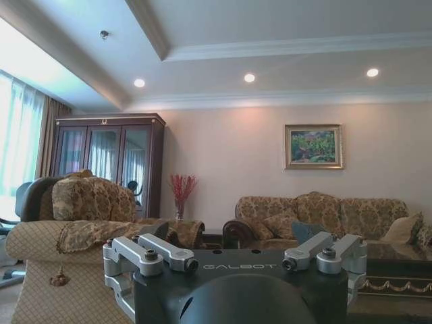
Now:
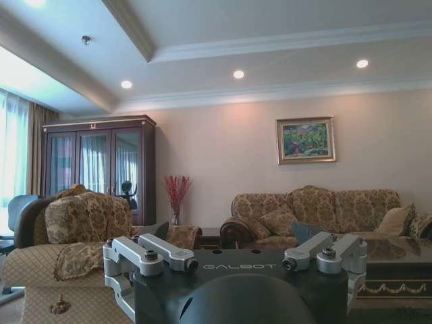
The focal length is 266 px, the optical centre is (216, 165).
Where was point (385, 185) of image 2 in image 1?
[392, 195]
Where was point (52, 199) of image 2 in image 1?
[60, 178]
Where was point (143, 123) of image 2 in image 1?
[153, 121]
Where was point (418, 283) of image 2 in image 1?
[423, 283]
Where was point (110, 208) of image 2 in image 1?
[115, 195]
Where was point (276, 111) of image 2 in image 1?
[285, 116]
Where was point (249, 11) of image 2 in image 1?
[262, 14]
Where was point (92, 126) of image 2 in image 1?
[103, 122]
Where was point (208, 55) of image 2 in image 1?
[221, 56]
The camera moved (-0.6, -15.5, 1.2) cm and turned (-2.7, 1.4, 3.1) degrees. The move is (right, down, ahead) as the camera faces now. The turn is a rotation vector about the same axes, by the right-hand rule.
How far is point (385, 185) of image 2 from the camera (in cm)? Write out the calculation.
Match in image 1: (392, 195)
Lens distortion: small
With the camera's turn undone = (392, 195) rotated by (2.7, -1.4, -3.1) degrees = (383, 173)
Parallax in y = 173 - 185 = -12 px
Pixels from centre = 173 - 165 = 8 px
Depth = (focal length * move down - pixels from centre * move ahead) / parallax = (266 * (-15.5) - 8 * 1.2) / (-12) = (-4123 - 9.6) / (-12) = -4132.6 / (-12) = 344.4 cm
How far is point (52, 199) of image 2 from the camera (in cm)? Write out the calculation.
Match in image 1: (60, 178)
Lens distortion: small
With the camera's turn undone = (60, 178) rotated by (2.7, -1.4, -3.1) degrees = (52, 174)
Parallax in y = 174 - 199 = -25 px
Pixels from centre = 174 - 165 = 9 px
Depth = (focal length * move down - pixels from centre * move ahead) / parallax = (266 * (-15.5) - 9 * 1.2) / (-25) = (-4123 - 10.8) / (-25) = -4133.8 / (-25) = 165.4 cm
